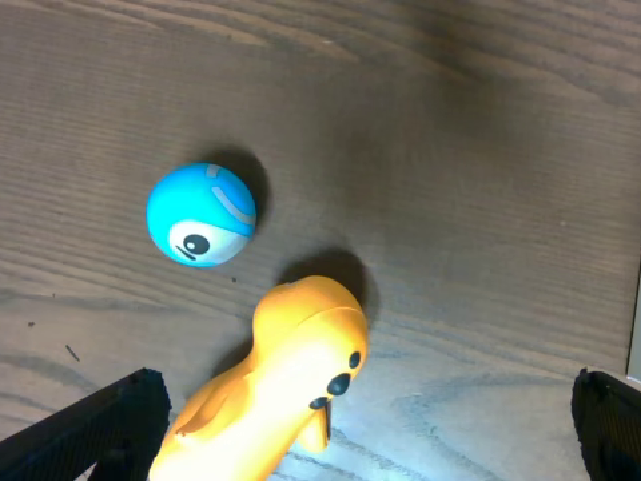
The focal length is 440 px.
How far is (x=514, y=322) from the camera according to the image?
0.264m

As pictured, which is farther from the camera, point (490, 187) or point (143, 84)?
point (143, 84)

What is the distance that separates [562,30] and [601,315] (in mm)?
188

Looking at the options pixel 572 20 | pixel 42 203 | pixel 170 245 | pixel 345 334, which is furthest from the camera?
pixel 42 203

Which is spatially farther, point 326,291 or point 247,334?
point 247,334

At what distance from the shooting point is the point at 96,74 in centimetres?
30.4

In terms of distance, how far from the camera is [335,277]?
10.97 inches

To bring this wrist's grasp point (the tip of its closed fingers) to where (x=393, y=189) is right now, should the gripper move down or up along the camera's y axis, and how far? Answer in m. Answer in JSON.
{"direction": "up", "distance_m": 0.067}

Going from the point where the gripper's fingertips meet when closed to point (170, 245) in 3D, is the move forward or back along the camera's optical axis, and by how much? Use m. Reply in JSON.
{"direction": "forward", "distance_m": 0.144}

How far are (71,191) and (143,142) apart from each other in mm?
58

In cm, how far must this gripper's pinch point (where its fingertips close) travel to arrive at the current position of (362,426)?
19.9

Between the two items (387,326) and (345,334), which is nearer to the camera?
(345,334)

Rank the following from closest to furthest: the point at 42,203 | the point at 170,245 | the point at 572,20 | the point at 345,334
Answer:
1. the point at 345,334
2. the point at 170,245
3. the point at 572,20
4. the point at 42,203

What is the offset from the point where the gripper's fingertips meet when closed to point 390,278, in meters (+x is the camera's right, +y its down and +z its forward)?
(0.036, -0.009, 0.180)

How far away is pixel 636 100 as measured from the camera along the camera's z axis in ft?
0.853

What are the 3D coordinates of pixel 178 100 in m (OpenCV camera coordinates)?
(-0.093, -0.092, 0.296)

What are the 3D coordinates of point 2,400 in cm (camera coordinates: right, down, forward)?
(-20.6, 10.4, 30.3)

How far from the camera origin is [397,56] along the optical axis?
280mm

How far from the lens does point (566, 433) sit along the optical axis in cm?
25.8

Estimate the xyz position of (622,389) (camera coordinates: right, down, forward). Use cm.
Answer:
(5.5, 2.7, 7.3)

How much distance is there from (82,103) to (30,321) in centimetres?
14.7

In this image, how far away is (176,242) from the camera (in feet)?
0.773

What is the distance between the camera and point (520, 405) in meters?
0.262

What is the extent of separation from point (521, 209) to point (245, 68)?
20.2cm

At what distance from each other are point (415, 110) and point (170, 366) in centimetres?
23.0

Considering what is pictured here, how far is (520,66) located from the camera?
0.886 ft

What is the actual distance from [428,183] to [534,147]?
0.240 feet
